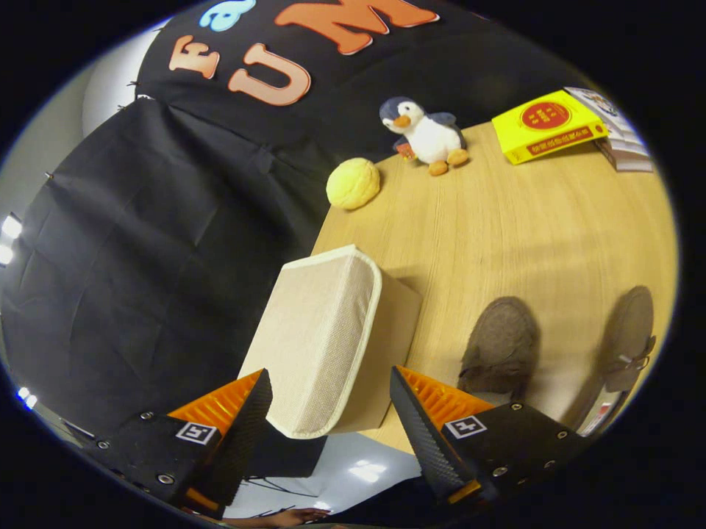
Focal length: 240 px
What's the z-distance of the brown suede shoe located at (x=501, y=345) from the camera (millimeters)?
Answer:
About 212 millimeters from the camera.
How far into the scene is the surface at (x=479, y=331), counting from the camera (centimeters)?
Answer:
The camera is 24.5 centimeters from the surface at (x=479, y=331).
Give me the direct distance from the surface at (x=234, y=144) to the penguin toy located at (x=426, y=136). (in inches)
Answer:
roughly 34.4 inches
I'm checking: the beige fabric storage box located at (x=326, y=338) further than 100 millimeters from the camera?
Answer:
Yes
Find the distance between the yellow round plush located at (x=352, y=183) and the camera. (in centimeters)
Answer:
Maybe 56.9 centimeters.
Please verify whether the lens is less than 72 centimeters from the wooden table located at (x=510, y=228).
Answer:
Yes
